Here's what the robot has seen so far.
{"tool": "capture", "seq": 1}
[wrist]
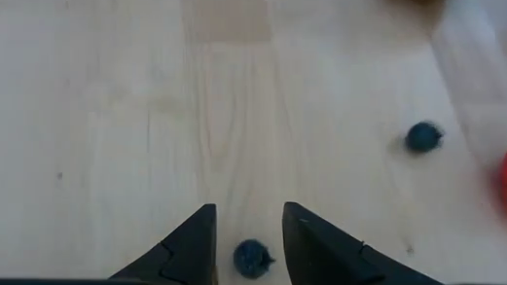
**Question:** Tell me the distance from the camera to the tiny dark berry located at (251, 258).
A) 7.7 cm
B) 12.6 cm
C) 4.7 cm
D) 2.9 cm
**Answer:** B

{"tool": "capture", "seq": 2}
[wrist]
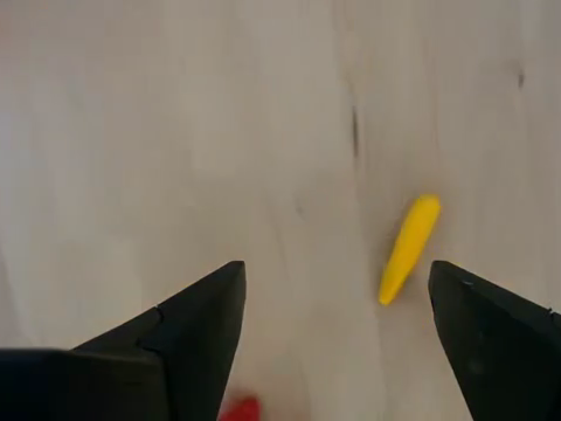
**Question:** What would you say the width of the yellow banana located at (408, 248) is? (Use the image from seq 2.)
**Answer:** 1.7 cm

